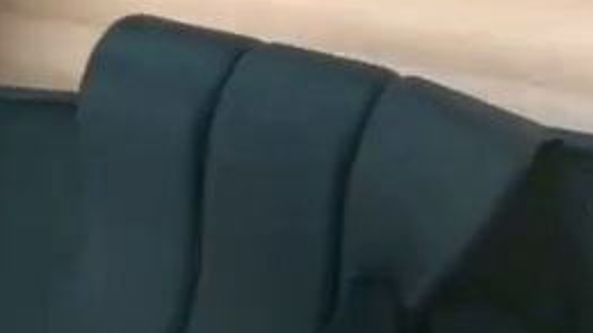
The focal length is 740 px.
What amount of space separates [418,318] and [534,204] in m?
0.031

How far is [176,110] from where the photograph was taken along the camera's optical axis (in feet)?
0.463

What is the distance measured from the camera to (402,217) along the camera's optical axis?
110 millimetres

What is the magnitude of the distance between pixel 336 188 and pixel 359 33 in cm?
5.1

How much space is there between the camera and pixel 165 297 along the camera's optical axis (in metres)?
0.143

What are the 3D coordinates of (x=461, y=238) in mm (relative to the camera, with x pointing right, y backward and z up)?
(24, -105, -10)

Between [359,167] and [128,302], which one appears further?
[128,302]

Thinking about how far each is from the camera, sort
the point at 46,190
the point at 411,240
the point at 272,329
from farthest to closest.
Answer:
the point at 46,190 → the point at 272,329 → the point at 411,240

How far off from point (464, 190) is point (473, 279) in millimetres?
13

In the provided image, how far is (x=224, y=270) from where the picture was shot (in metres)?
0.135

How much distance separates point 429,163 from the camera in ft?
0.360

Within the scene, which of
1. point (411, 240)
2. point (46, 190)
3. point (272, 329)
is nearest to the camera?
point (411, 240)

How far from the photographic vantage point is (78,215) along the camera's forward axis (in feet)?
0.529

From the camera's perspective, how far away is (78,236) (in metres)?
0.161

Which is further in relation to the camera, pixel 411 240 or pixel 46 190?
pixel 46 190

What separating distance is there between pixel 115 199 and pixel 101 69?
27 millimetres

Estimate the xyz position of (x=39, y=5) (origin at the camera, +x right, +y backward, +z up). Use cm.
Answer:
(-6.9, -20.6, 4.4)

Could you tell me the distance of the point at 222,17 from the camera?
17.7 centimetres

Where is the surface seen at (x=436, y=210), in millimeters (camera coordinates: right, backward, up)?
(21, -107, -7)

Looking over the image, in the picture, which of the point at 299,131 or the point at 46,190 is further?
the point at 46,190

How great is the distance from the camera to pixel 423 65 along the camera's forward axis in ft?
0.496

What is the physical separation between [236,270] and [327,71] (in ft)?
0.128
